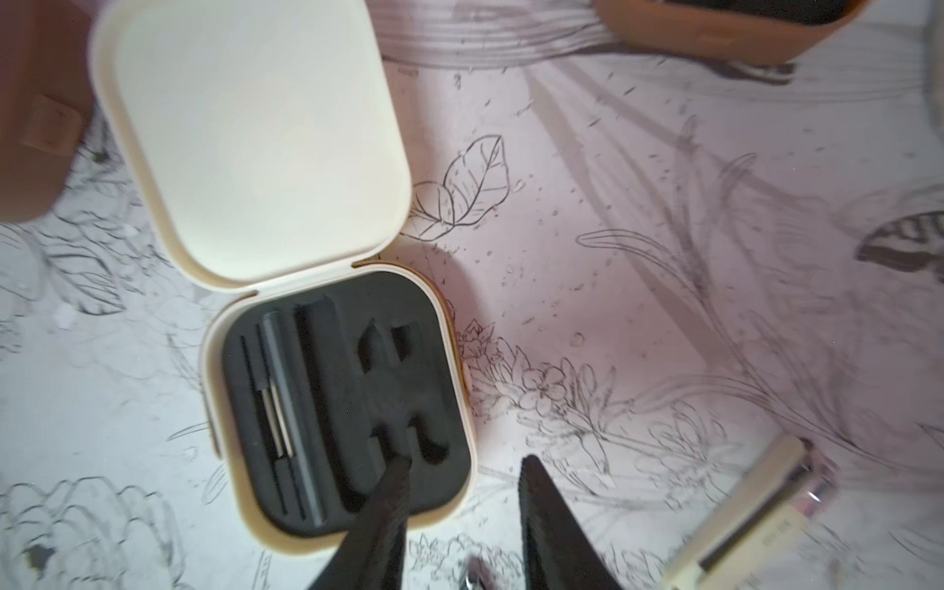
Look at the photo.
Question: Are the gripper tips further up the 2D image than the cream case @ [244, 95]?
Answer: No

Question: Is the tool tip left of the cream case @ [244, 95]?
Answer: No

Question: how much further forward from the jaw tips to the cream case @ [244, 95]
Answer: About 0.086 metres

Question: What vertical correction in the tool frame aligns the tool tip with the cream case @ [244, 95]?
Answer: Up 0.093 metres

